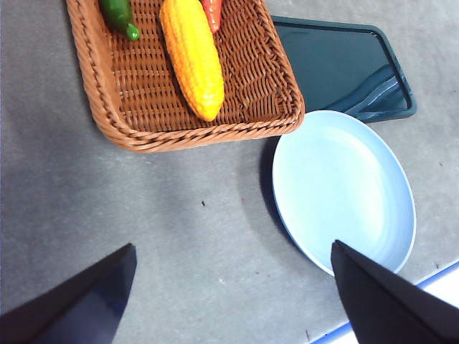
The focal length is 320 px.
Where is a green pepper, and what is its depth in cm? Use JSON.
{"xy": [118, 16], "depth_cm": 30.6}
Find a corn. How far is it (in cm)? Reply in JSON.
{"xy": [192, 56], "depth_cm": 30.3}
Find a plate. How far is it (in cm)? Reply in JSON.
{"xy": [344, 186], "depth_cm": 40.1}
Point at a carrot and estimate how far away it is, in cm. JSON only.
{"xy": [212, 11], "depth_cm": 36.5}
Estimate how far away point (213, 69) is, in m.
0.31
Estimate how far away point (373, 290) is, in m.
0.09
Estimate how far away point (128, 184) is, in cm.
29.6
